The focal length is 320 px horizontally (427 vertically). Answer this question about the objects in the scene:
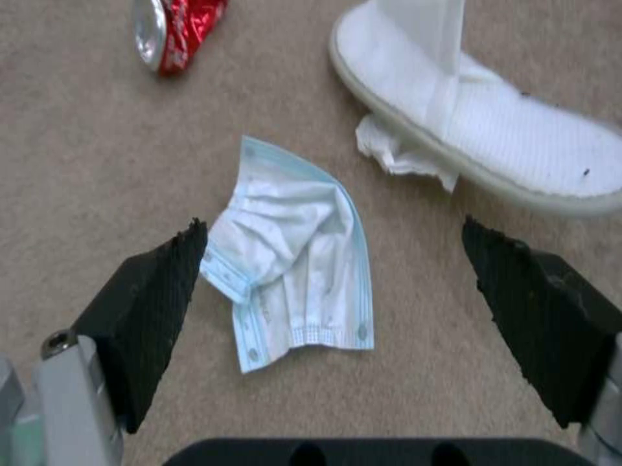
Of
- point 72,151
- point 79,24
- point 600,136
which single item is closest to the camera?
point 600,136

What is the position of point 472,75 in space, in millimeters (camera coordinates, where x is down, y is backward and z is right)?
(-91, -238, 122)

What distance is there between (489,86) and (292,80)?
0.555 ft

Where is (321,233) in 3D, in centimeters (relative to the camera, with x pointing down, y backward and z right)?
(0.0, -22.0, 0.7)

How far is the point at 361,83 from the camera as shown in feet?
0.888

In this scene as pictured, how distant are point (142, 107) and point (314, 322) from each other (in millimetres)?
227

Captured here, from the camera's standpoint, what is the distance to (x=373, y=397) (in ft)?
0.639

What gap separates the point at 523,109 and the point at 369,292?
0.142 m

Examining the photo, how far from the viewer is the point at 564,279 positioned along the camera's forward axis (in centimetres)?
8.4

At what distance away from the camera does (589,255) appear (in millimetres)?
228

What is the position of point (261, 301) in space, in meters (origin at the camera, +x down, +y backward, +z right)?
(0.034, -0.209, -0.033)

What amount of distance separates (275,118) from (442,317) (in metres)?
0.186

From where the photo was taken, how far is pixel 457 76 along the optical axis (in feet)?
0.769

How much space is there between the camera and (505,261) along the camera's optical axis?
101 mm

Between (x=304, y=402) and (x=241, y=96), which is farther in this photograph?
(x=241, y=96)

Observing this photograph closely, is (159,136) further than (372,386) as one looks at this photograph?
Yes

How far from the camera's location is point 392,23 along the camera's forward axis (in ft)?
0.916

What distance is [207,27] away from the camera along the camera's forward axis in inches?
12.86

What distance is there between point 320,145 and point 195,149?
0.109 meters

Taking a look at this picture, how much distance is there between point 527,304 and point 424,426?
12.0 centimetres

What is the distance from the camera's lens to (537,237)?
235mm

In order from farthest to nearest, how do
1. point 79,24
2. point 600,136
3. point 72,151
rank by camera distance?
point 79,24 → point 72,151 → point 600,136

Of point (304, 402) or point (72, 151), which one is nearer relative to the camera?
point (304, 402)
